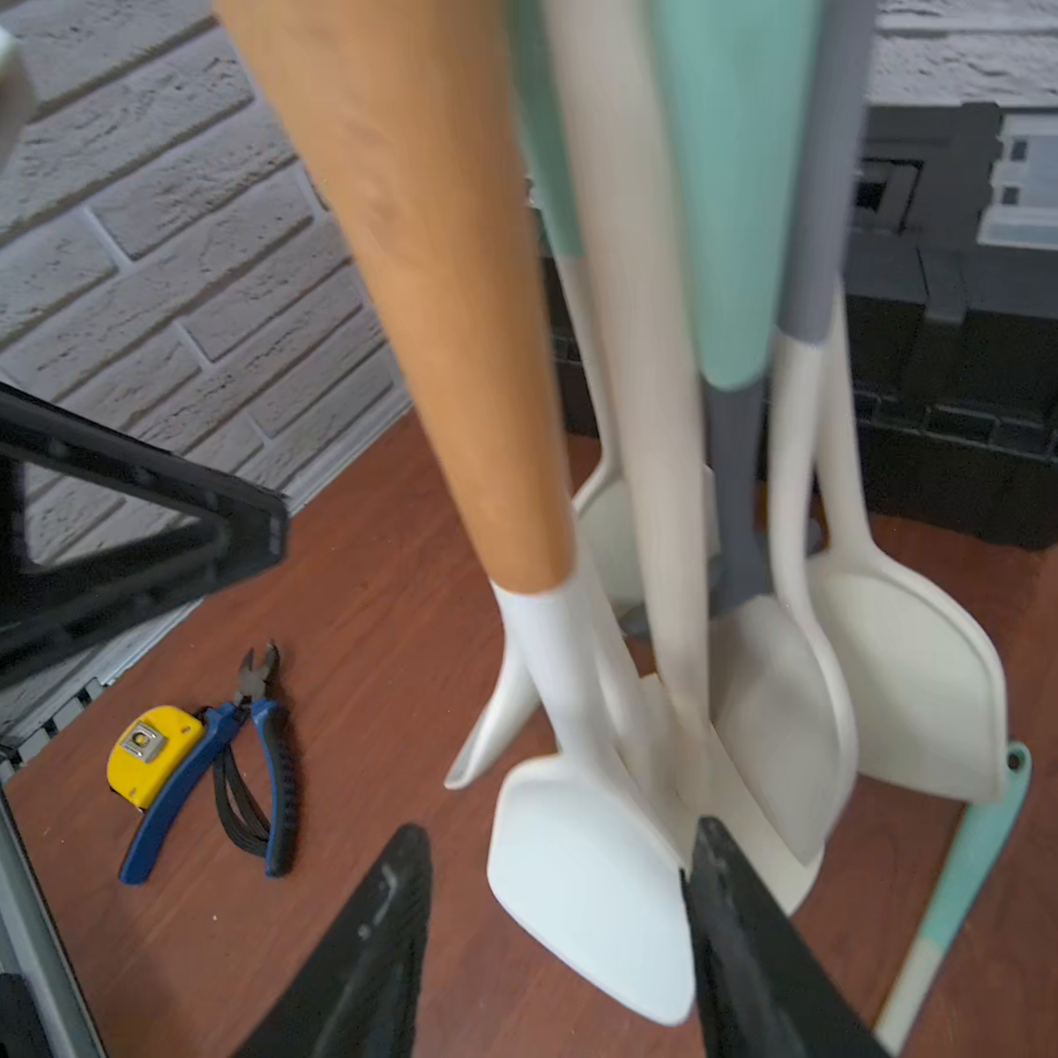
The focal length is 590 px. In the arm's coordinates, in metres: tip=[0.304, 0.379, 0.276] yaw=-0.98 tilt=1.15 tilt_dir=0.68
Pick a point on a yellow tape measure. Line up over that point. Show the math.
Yellow tape measure: at (166, 733)
Going straight down, the gripper lands at: (660, 978)
Gap right in the image ≈ -0.333 m
Gap up in the image ≈ 0.130 m
Image right, in the arm's axes = (cos(yaw), sin(yaw)) = (cos(-0.98), sin(-0.98)) = (0.557, -0.830)
Image up, in the arm's axes = (-sin(yaw), cos(yaw)) = (0.830, 0.557)
Move = gap right × image right + gap up × image up = -0.333 × (0.557, -0.830) + 0.130 × (0.830, 0.557) = (-0.078, 0.349) m
New position = tip + move = (0.304, 0.379) + (-0.078, 0.349) = (0.226, 0.728) m
Distance to move = √((-0.078)² + 0.349²) = 0.358 m
Lined up already (within 0.02 m)? 0.358 ≥ 0.02, so no
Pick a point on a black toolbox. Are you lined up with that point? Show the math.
Black toolbox: at (1030, 350)
Going straight down, the gripper lands at: (660, 978)
Gap right in the image ≈ 0.208 m
Gap up in the image ≈ 0.224 m
Image right, in the arm's axes = (cos(yaw), sin(yaw)) = (cos(-0.98), sin(-0.98)) = (0.557, -0.830)
Image up, in the arm's axes = (-sin(yaw), cos(yaw)) = (0.830, 0.557)
Move = gap right × image right + gap up × image up = 0.208 × (0.557, -0.830) + 0.224 × (0.830, 0.557) = (0.302, -0.048) m
New position = tip + move = (0.304, 0.379) + (0.302, -0.048) = (0.606, 0.331) m
Distance to move = √(0.302² + (-0.048)²) = 0.306 m
Lined up (within 0.02 m)? 0.306 ≥ 0.02, so no
